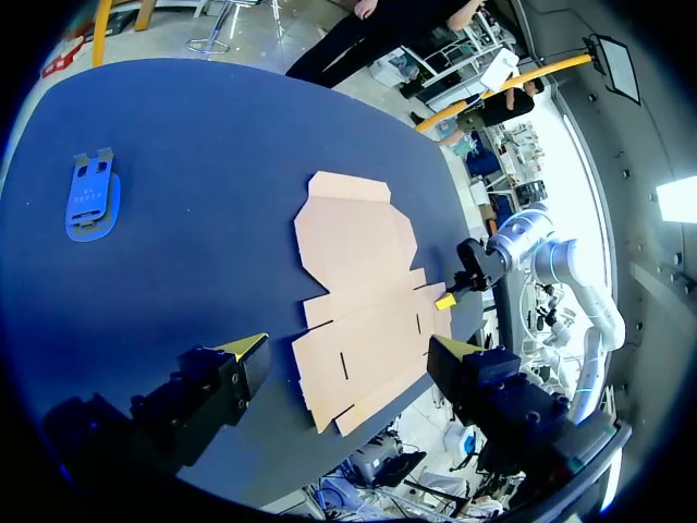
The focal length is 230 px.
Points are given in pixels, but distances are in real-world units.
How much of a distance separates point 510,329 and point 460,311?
92.6 centimetres

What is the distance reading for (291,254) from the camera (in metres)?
0.284

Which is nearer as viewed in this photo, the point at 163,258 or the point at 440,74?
the point at 163,258

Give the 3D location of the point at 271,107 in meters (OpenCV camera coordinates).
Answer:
(-0.128, -0.241, 0.302)

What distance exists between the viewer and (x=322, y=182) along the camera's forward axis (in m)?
0.338

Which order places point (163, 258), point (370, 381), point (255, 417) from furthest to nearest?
1. point (370, 381)
2. point (255, 417)
3. point (163, 258)

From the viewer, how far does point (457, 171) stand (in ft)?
10.623

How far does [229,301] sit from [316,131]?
307 mm

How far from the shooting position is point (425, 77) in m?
2.531

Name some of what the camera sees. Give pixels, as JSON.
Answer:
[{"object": "phone stand", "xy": [90, 196]}]

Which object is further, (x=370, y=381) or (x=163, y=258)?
(x=370, y=381)

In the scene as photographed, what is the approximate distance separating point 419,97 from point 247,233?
3.981 metres

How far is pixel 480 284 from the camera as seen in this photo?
41.9cm

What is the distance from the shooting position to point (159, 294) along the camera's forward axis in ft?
0.556

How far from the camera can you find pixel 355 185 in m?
0.386

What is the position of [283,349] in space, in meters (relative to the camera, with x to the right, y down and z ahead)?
(-0.079, 0.111, 0.249)

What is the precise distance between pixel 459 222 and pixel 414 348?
1.534ft

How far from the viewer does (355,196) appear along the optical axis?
15.01 inches
